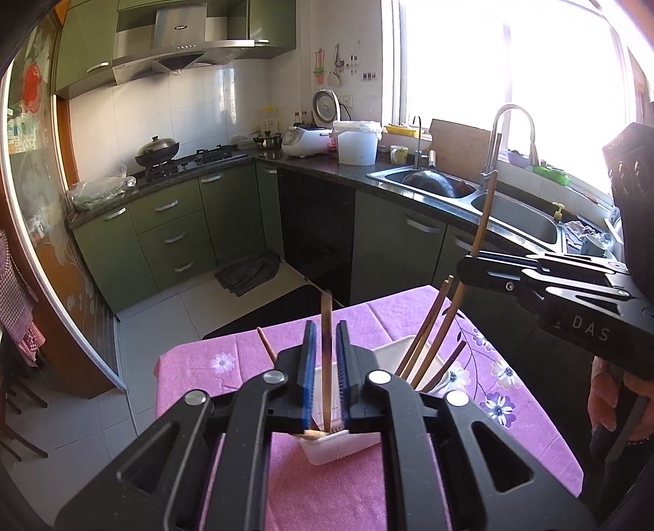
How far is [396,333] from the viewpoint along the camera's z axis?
0.43 m

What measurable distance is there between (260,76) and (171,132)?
89.8cm

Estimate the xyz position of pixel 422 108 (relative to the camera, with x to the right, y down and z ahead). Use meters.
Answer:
(0.581, -0.947, 1.197)

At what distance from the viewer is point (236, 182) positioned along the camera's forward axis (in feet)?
4.91

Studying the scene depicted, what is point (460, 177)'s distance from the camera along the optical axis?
101.9cm

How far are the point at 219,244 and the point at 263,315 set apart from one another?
0.61 meters

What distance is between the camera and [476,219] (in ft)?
2.11

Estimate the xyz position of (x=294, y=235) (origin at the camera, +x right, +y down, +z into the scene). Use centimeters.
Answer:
(-18.1, -19.5, 149.6)

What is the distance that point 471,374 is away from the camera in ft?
1.12

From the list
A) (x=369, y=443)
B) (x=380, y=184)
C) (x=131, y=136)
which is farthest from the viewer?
(x=131, y=136)

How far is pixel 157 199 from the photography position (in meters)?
1.19

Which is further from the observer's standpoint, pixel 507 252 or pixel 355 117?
pixel 355 117

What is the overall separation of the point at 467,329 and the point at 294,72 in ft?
6.70

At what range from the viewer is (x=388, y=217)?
2.897ft

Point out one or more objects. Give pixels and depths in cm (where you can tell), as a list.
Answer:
- white holder (339, 447)
- pale tiled kitchen floor (135, 327): 127.9 cm
- pink tablecloth (523, 421)

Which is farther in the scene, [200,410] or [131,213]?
[131,213]

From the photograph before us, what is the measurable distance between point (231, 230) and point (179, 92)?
3.949ft

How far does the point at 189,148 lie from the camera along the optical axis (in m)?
1.59
